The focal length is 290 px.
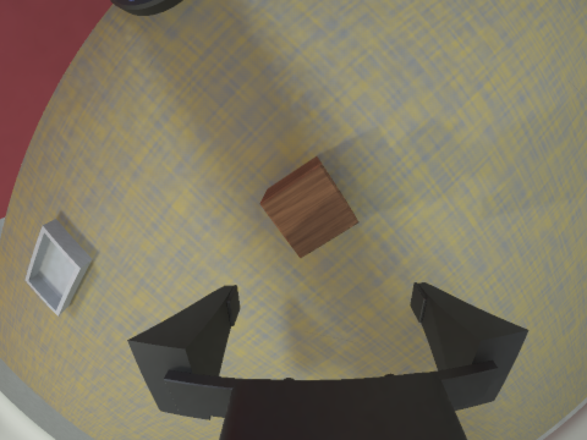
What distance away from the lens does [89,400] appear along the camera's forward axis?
335mm

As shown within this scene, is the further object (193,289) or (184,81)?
(193,289)

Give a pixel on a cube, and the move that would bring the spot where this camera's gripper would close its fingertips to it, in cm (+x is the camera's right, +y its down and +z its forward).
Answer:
(308, 208), offset (-1.0, -5.2, 1.4)

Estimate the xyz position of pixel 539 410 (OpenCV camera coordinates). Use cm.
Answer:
(48.5, 38.2, 34.8)

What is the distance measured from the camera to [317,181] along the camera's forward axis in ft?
0.574

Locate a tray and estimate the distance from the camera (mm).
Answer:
(55, 267), 250 mm

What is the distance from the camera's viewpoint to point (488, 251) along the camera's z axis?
9.31 inches

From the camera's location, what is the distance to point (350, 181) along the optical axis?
0.220 m

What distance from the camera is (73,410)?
356mm

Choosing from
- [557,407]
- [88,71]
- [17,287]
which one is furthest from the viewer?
[557,407]

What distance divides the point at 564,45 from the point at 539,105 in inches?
3.32

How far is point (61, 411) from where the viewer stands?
36.7cm

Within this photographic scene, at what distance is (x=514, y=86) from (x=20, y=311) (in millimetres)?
650

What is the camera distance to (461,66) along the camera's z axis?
7.33 inches

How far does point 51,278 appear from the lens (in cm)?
25.6

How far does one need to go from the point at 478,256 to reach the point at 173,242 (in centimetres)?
27.9

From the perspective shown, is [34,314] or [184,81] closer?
[184,81]

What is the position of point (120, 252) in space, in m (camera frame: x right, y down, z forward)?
(-0.164, 0.030, 0.244)

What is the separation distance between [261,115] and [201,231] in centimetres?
10.5
